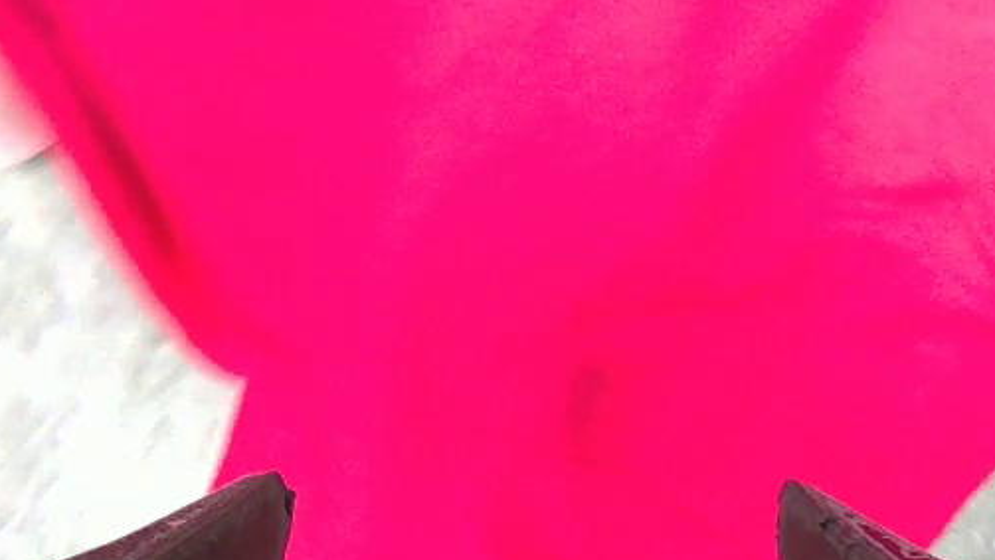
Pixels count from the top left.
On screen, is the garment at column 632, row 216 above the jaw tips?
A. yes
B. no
A

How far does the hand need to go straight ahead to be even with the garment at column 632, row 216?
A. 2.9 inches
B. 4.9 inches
B

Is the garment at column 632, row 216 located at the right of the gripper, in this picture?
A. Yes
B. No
A

